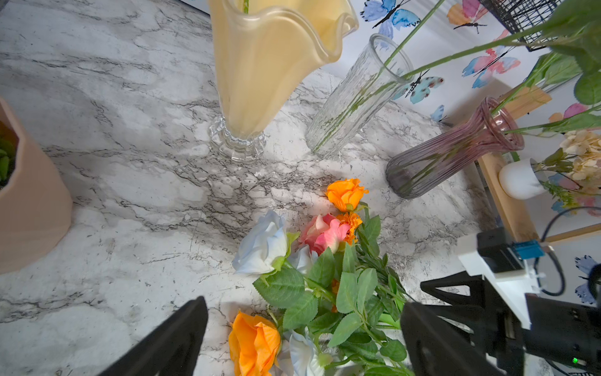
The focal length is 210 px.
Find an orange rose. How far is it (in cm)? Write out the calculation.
Pixel: (253, 336)
Edges: (228, 341), (277, 353)
Size in pixels = sqrt((277 - 228)^2 + (353 - 341)^2) = 50 px
Actual size ≈ 5.6 cm
Depth = focal length * actual size / size in pixels = 210 * 5.6 / 50 = 23.5 cm
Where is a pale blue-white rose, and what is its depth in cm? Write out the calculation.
Pixel: (264, 244)
Edges: (247, 234), (276, 257)
Size in pixels = sqrt((276 - 247)^2 + (257 - 234)^2) = 37 px
Actual size ≈ 3.8 cm
Depth = focal length * actual size / size in pixels = 210 * 3.8 / 37 = 21.6 cm
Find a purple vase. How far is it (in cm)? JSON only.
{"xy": [418, 169], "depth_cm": 41.8}
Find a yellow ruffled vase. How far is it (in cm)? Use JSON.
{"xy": [274, 43], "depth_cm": 16.4}
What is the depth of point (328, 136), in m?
0.371
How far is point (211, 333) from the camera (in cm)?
25.1
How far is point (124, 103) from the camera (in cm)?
29.3
